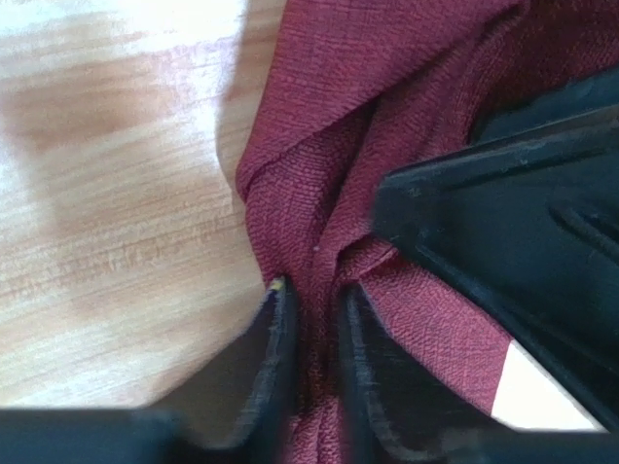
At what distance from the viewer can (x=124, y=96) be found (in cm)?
12.4

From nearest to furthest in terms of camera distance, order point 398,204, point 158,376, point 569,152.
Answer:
1. point 569,152
2. point 398,204
3. point 158,376

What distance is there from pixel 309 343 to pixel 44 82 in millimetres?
77

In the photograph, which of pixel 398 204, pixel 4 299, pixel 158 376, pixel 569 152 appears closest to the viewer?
pixel 569 152

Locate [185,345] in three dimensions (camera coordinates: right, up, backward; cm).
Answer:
(-2.9, -2.7, -15.1)

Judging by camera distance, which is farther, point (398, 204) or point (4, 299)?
point (4, 299)

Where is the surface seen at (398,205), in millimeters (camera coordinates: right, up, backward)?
(16, 5, -112)

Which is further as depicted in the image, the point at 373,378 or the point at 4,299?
the point at 4,299

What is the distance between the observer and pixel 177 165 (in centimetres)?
13.3

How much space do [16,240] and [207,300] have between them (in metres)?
0.04

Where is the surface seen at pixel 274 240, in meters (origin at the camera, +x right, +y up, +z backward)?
(-0.008, -0.002, -0.143)

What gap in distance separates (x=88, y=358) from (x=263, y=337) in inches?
2.19

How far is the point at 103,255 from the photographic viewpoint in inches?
5.33

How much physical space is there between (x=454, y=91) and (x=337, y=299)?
0.172 ft

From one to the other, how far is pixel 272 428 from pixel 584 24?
0.379 ft

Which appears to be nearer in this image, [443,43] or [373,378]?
[373,378]

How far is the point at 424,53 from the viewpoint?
131 millimetres

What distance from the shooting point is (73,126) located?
123 millimetres

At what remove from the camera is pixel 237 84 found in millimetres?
131

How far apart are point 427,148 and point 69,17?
0.08 metres

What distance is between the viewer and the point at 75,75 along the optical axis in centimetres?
12.0

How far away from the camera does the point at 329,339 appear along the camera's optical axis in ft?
0.48

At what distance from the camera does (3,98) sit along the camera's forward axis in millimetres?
117
